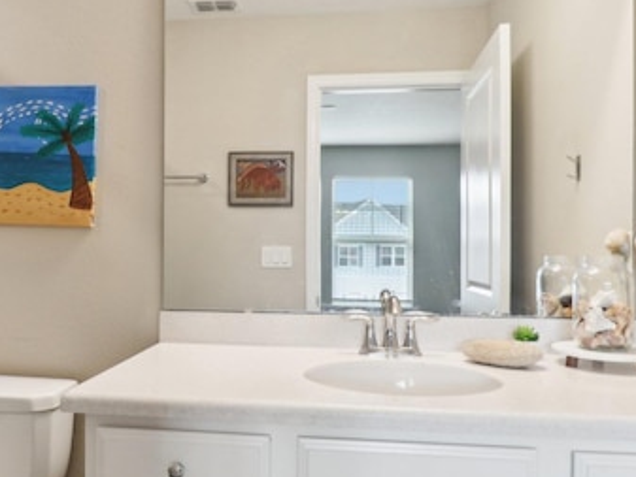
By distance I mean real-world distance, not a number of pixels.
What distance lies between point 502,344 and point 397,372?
26 centimetres

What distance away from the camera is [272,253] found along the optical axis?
67.6 inches

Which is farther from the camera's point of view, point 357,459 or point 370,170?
point 370,170

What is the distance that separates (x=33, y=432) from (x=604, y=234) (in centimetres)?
155

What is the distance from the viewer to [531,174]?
1683mm

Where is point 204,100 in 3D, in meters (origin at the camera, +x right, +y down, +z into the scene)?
(-0.32, -0.39, 1.72)

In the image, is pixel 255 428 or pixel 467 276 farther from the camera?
pixel 467 276

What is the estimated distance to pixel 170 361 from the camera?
147 cm

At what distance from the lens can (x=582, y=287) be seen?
1.65 meters

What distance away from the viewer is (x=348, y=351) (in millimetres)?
1678

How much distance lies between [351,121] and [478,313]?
2.02 ft

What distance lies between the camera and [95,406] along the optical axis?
112 centimetres

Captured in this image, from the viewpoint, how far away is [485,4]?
1.69 metres

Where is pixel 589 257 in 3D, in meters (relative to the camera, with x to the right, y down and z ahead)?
(0.68, 0.05, 1.67)

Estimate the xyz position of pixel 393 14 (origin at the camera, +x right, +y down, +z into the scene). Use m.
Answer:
(0.20, -0.61, 1.71)

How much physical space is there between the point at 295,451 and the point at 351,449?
0.34 ft

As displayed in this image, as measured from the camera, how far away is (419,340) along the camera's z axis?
1715mm

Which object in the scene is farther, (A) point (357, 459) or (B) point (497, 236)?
(B) point (497, 236)

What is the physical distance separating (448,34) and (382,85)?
21 centimetres

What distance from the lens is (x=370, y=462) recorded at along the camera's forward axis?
1118 mm

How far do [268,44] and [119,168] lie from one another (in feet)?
1.82
